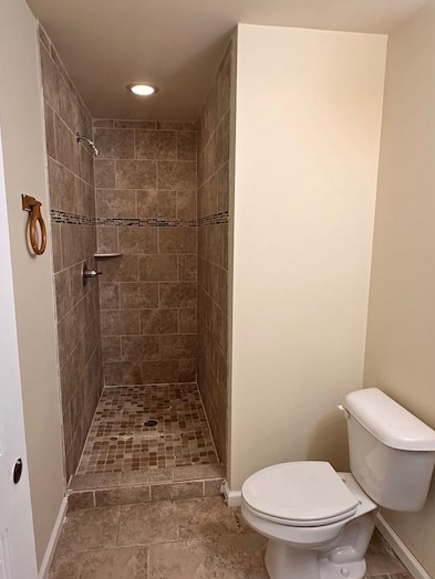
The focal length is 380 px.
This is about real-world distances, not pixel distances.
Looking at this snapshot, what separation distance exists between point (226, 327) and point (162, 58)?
145 cm

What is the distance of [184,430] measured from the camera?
8.75 feet

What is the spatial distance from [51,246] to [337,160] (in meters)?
1.43

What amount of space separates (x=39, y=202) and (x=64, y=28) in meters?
0.82

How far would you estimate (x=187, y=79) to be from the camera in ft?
7.39

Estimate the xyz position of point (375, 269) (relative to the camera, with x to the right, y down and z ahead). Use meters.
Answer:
(0.78, -0.10, 1.89)

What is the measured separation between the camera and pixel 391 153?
1755 millimetres

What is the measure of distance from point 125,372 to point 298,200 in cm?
234

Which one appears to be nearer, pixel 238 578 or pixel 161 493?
pixel 238 578

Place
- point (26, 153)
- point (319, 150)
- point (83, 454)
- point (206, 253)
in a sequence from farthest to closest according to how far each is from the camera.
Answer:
point (206, 253) → point (83, 454) → point (319, 150) → point (26, 153)

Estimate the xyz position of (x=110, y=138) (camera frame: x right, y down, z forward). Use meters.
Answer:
(-0.89, -1.24, 3.08)

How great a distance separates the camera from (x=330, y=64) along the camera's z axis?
176cm

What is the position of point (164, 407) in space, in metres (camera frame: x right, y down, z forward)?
(-0.44, 0.96, 3.04)

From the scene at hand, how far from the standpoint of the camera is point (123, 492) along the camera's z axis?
2.04m

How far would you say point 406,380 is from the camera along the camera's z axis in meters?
1.67

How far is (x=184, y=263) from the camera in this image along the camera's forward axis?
11.1 ft

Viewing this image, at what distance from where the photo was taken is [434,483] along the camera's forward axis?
1.52 meters

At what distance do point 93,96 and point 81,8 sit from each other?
1.10 metres

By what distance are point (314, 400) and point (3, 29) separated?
2.07 meters

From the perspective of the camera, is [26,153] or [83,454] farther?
[83,454]

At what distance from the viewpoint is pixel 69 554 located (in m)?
1.72

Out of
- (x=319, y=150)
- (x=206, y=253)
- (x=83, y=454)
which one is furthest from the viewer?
(x=206, y=253)

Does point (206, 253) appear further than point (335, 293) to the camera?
Yes
